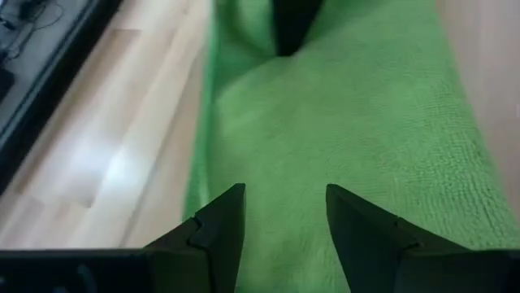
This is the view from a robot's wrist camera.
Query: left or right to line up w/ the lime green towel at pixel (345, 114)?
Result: right
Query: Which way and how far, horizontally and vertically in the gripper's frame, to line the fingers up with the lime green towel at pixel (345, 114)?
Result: 3.9 cm right, 2.2 cm up
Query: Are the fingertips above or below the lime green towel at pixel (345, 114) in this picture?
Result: below
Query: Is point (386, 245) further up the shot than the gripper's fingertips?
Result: no
